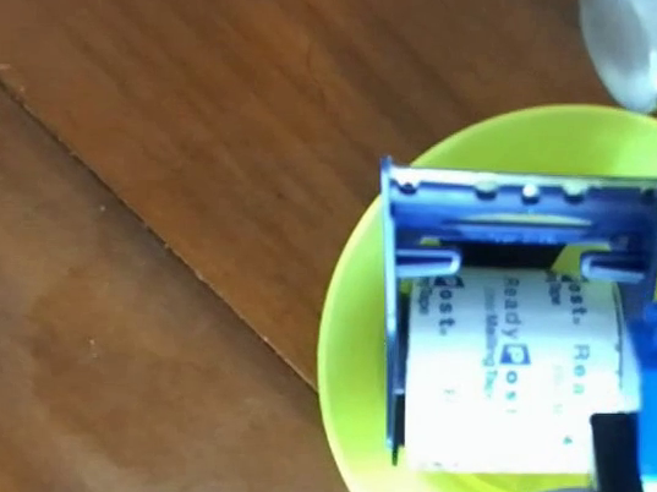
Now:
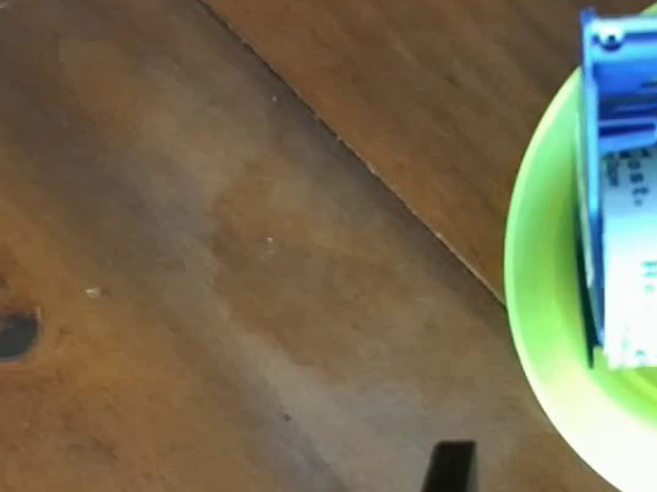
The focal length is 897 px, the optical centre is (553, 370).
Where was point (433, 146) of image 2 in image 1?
[261, 255]
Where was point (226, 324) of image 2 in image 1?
[43, 427]
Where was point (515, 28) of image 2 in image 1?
[342, 149]
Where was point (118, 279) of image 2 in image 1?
out of view
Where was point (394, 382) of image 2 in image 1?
[217, 483]
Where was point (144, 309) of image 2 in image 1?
out of view
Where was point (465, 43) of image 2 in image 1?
[293, 161]
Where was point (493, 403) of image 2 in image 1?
out of view
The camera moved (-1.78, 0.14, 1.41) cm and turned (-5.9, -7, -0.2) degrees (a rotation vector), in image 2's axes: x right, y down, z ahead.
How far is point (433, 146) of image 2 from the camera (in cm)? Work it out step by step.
Same point in image 1: (261, 255)
Lens distortion: small
Corrected for the turn = (261, 255) rotated by (5.9, 7, 0.2) degrees = (375, 164)
Disparity in x = 375 - 433 = -58 px
Pixels from centre = 375 - 553 = -178 px
Depth = (focal length × move right - pixels from centre × move ahead) / disparity = (897 × (-1.78) - (-178) × 1.41) / (-58) = (-1596.66 - (-250.98)) / (-58) = -1345.68 / (-58) = 23.2 cm
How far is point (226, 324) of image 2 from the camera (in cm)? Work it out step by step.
Same point in image 1: (43, 427)
Lens distortion: small
Corrected for the turn = (43, 427) rotated by (5.9, 7, 0.2) degrees = (180, 332)
Disparity in x = 180 - 226 = -46 px
Pixels from centre = 180 - 553 = -373 px
Depth = (focal length × move right - pixels from centre × move ahead) / disparity = (897 × (-1.78) - (-373) × 1.41) / (-46) = (-1596.66 - (-525.93)) / (-46) = -1070.73 / (-46) = 23.3 cm
